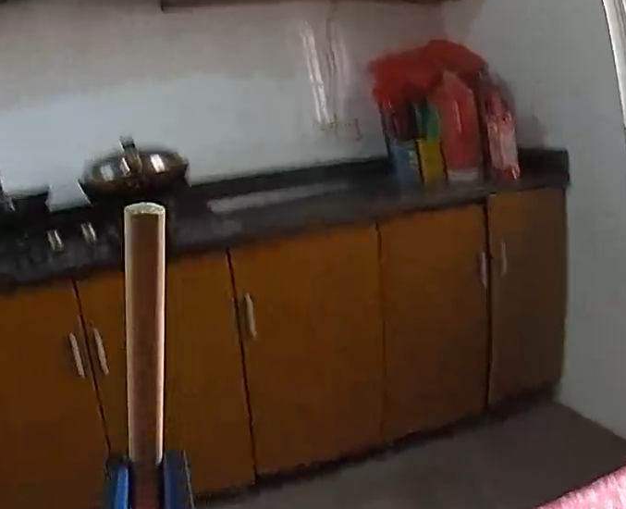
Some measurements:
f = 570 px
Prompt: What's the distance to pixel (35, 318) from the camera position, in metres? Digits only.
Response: 1.17

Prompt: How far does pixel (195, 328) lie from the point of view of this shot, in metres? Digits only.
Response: 1.32

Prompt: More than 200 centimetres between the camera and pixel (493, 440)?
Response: no

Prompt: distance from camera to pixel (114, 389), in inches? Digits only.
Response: 50

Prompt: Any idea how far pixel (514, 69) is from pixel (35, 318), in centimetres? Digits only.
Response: 170

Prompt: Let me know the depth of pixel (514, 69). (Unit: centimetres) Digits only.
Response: 184

